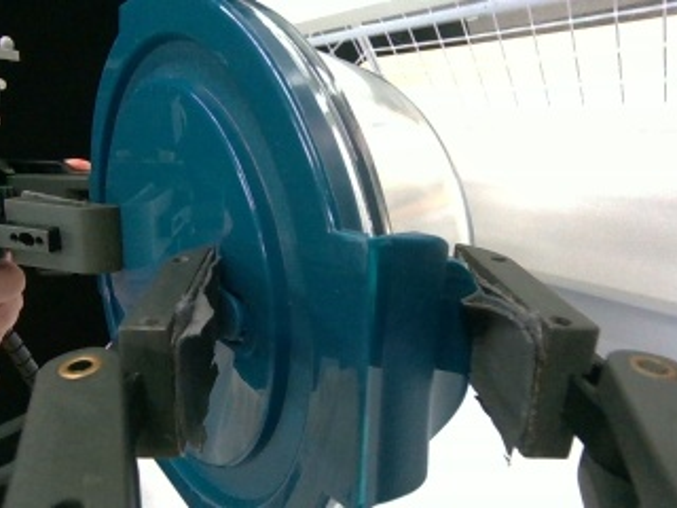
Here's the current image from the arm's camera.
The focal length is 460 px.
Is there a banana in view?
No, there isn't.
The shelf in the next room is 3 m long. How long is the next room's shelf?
3 m
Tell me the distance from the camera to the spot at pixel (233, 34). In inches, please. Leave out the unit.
3.3
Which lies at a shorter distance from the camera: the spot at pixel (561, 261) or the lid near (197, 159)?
lid near (197, 159)
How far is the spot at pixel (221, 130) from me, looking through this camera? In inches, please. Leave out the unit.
3.6
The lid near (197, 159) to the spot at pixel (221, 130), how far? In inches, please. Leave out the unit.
0.5
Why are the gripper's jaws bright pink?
They're dark grey, not pink.
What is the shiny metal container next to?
The shiny metal container is next to the round blue lid.
